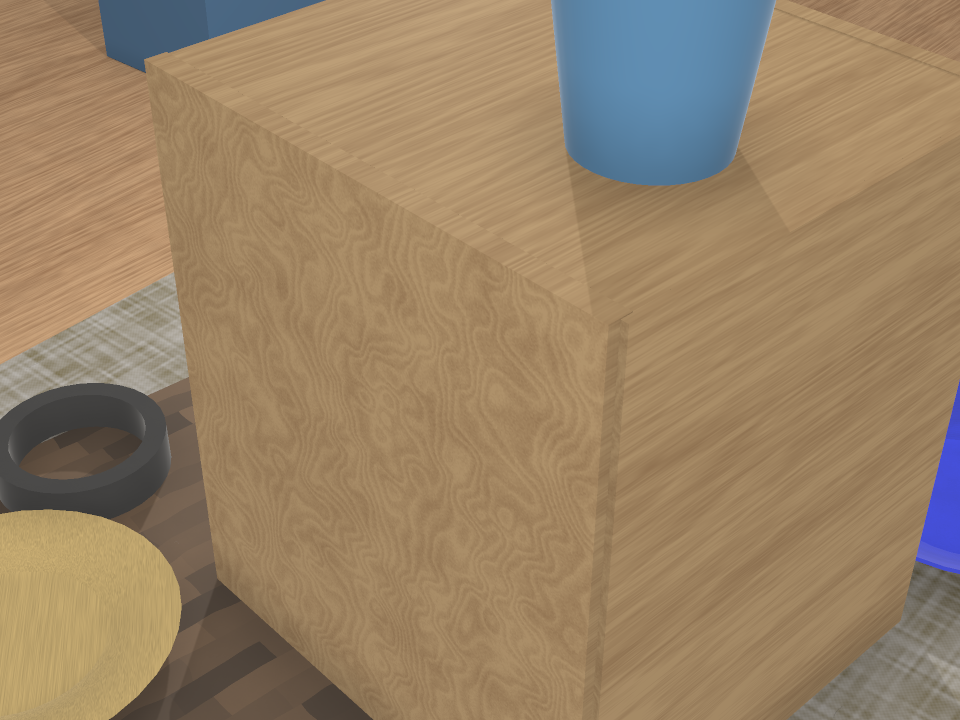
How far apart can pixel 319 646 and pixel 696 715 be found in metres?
0.19

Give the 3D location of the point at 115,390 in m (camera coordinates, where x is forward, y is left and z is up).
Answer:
(0.866, 0.215, -0.018)

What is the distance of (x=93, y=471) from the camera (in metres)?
0.84

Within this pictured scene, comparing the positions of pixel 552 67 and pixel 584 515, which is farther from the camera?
pixel 552 67

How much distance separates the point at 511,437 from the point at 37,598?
13.96 inches

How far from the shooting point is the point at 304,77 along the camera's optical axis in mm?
588

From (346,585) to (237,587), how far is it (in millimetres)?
119

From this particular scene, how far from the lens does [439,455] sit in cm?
55.4

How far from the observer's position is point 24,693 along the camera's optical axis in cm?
70.5

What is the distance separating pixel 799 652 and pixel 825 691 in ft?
0.18

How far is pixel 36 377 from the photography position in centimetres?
91.7

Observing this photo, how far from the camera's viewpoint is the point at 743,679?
639mm

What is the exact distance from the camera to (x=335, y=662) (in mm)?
704

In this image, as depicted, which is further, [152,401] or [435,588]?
[152,401]

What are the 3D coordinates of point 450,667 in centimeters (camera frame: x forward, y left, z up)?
(61.7, 1.2, -12.9)

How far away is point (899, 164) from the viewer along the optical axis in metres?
0.53

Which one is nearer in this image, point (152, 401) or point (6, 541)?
point (6, 541)

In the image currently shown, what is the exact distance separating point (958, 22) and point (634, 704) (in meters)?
2.67

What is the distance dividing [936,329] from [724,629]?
154mm

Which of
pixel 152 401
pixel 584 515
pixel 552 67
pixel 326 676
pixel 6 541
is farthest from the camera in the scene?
pixel 152 401

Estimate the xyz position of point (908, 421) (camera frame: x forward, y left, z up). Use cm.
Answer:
(64.0, -18.7, -2.7)

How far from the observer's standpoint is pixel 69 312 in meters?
2.11

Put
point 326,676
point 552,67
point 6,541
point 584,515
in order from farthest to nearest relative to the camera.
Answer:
1. point 6,541
2. point 326,676
3. point 552,67
4. point 584,515
